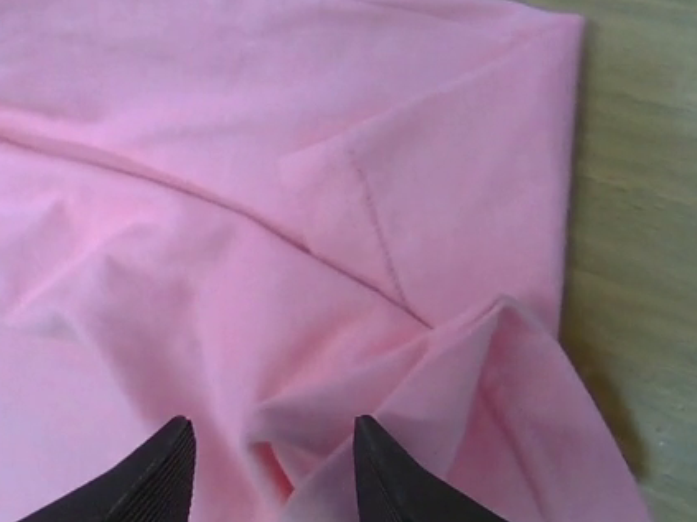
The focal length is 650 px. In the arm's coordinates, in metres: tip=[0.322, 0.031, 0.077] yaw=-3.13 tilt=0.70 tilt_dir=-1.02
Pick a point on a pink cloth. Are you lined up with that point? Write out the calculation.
Pink cloth: pixel (91, 195)
Where the gripper would land if lowered vertically: (336, 375)
Gap right in the image ≈ -0.088 m
Gap up in the image ≈ 0.049 m
Image right, in the arm's axes = (cos(yaw), sin(yaw)) = (cos(-3.13), sin(-3.13)) = (-1.000, -0.012)
Image up, in the arm's axes = (-sin(yaw), cos(yaw)) = (0.012, -1.000)
Move = gap right * image right + gap up * image up = -0.088 * (-1.000, -0.012) + 0.049 * (0.012, -1.000) = (0.089, -0.048) m
Goal = tip + move = (0.322, 0.031) + (0.089, -0.048) = (0.411, -0.017) m
Length of the move = sqrt(0.089^2 + (-0.048)^2) = 0.101 m
Lined up (within 0.02 m)? 0.101 >= 0.02, so no
